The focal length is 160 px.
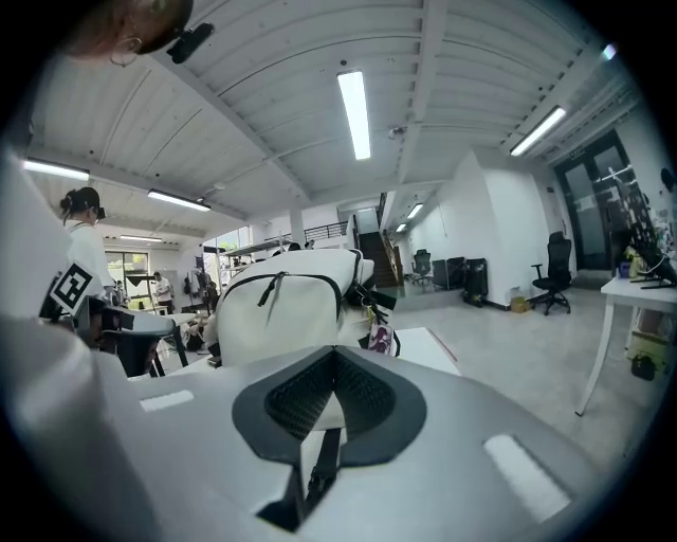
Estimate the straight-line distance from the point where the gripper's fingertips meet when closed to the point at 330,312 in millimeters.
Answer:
117

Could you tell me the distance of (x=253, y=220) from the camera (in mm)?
3639

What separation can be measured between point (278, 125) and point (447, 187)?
11.731 feet

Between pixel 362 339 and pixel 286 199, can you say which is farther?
pixel 286 199

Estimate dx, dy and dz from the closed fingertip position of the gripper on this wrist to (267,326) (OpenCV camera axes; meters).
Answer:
(-0.103, 0.037, 0.121)

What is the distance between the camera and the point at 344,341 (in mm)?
224

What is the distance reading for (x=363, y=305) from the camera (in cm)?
27.9

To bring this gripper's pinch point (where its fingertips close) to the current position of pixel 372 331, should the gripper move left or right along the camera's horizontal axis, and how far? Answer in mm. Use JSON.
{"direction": "right", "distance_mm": 67}

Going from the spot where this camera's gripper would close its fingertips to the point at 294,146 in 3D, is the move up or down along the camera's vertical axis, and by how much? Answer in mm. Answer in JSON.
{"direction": "up", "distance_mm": 1816}

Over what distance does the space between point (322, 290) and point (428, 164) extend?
11.631ft

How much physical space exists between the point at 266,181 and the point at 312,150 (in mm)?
1090

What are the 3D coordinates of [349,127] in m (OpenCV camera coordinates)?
(0.124, -1.451, 1.316)

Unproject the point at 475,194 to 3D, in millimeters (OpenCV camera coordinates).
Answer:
(2488, -1342, 2177)

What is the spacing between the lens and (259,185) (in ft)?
8.775

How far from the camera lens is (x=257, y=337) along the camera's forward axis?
0.728ft

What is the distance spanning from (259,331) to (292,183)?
2.911 m

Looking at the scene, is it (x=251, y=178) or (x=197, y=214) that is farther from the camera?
(x=197, y=214)

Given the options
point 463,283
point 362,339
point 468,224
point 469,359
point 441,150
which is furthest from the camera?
point 463,283

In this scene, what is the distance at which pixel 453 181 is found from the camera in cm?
273.0

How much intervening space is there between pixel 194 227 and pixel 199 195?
163.9 centimetres

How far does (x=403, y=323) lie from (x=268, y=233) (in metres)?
4.307

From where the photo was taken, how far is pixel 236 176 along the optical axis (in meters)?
2.200

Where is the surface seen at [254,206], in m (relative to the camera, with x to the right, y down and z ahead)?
(-1.994, -1.480, 3.424)

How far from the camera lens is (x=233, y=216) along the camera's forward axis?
325.6cm

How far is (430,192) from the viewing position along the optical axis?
370.9cm

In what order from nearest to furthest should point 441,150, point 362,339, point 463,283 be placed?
1. point 362,339
2. point 441,150
3. point 463,283

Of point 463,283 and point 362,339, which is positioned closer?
point 362,339
